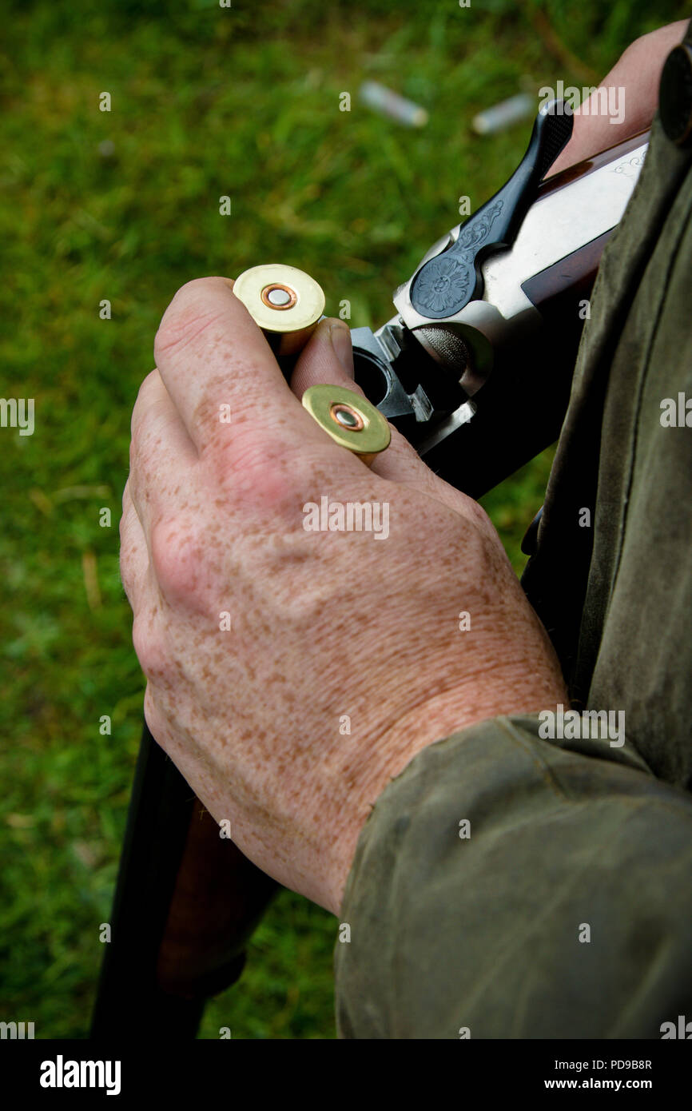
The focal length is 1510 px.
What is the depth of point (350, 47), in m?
1.317
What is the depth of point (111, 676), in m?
1.038
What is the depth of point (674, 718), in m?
0.450
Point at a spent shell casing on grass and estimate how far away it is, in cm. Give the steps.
Pixel: (392, 105)
Edges: (360, 87), (427, 122)
Apparent size = √((427 − 360)² + (122 − 87)²) = 76 px
True size ≈ 6.3 cm
Depth = focal length × true size / apparent size = 1510 × 6.3 / 76 = 125.2 cm
